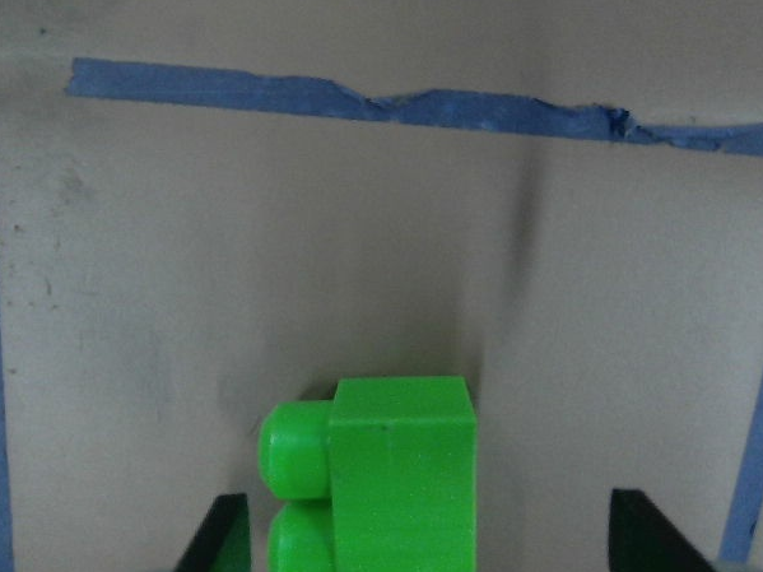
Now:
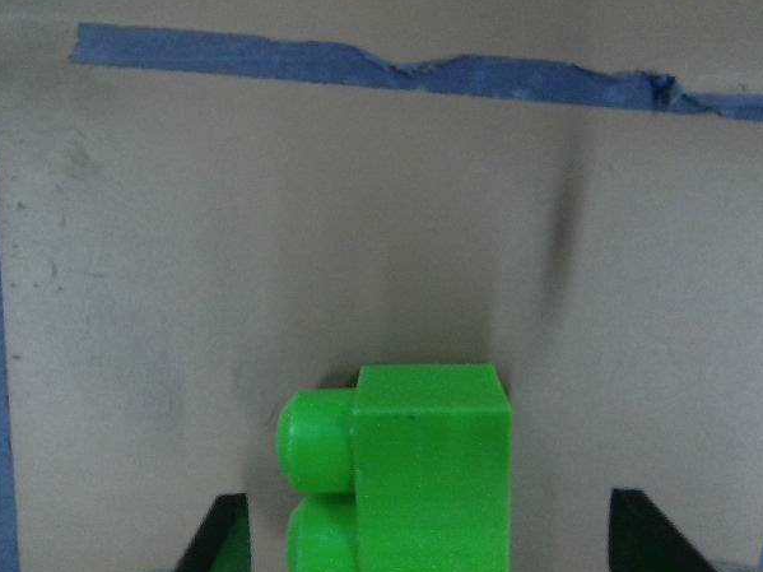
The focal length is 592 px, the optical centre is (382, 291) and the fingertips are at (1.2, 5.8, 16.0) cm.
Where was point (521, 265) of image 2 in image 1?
[487, 284]
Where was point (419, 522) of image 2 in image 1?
[391, 526]
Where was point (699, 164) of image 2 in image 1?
[654, 190]
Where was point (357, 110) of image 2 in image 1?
[334, 139]
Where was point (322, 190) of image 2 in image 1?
[302, 214]
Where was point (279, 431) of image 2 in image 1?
[261, 441]
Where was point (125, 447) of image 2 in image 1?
[116, 456]
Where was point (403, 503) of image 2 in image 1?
[375, 508]
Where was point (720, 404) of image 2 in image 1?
[676, 414]
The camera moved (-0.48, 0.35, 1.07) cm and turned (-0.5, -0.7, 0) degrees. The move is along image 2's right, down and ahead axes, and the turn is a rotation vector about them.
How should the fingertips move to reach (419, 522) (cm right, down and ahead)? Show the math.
Same point in image 1: (391, 526)
Lens distortion: small
With the camera's turn undone = (391, 526) rotated by (0.5, 0.7, 0) degrees = (398, 520)
Disparity in x = 398 - 419 = -21 px
Pixels from centre = 398 - 382 = 16 px
Depth = (focal length * move right - pixels from centre * move ahead) / disparity = (592 * (-0.48) - 16 * 1.07) / (-21) = (-284.16 - 17.12) / (-21) = -301.28 / (-21) = 14.3 cm
Right of the camera = (x - centre x) * depth / focal length = (419 - 382) * 14.3 / 592 = 0.9 cm
Down from the camera = (y - centre y) * depth / focal length = (522 - 291) * 14.3 / 592 = 5.6 cm
From the fingertips = (right, down, depth) - fingertips = (0.9, 5.6, 14.3) - (1.2, 5.8, 16.0) = (-0.3, -0.2, -1.7) cm
Between the fingers? yes
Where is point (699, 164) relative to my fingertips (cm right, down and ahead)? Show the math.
Same point in image 1: (654, 190)
Lens distortion: small
With the camera's turn undone = (654, 190) rotated by (0.5, 0.7, 0) degrees = (663, 184)
Disparity in x = 663 - 699 = -36 px
Pixels from centre = 663 - 382 = 281 px
Depth = (focal length * move right - pixels from centre * move ahead) / disparity = (592 * (-0.48) - 281 * 1.07) / (-36) = (-284.16 - 300.67) / (-36) = -584.83 / (-36) = 16.2 cm
Right of the camera = (x - centre x) * depth / focal length = (699 - 382) * 16.2 / 592 = 8.7 cm
Down from the camera = (y - centre y) * depth / focal length = (164 - 291) * 16.2 / 592 = -3.5 cm
From the fingertips = (right, down, depth) - fingertips = (8.7, -3.5, 16.2) - (1.2, 5.8, 16.0) = (7.5, -9.3, 0.2) cm
Between the fingers? no
